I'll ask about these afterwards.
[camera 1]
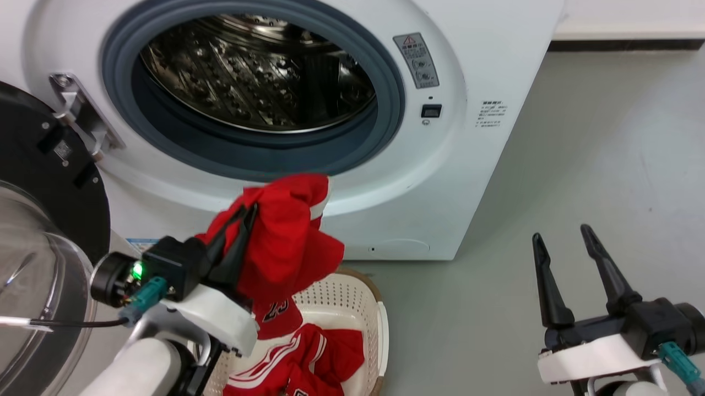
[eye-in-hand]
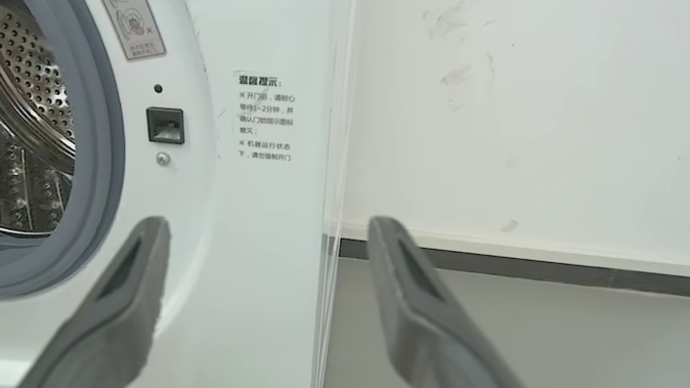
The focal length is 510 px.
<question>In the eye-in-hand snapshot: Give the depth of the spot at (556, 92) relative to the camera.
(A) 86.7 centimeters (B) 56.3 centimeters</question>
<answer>(A)</answer>
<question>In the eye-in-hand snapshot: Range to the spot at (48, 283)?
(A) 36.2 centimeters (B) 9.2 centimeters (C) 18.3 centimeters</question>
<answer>(A)</answer>
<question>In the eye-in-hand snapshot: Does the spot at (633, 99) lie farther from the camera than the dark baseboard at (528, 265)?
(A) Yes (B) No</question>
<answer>(B)</answer>
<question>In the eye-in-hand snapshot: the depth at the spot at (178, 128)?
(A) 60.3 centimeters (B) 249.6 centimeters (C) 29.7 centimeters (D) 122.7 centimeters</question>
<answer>(C)</answer>
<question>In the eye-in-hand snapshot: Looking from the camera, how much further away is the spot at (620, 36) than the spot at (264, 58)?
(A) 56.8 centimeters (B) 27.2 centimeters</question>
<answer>(A)</answer>
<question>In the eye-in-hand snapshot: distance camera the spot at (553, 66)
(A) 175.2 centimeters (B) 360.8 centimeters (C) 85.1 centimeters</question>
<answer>(C)</answer>
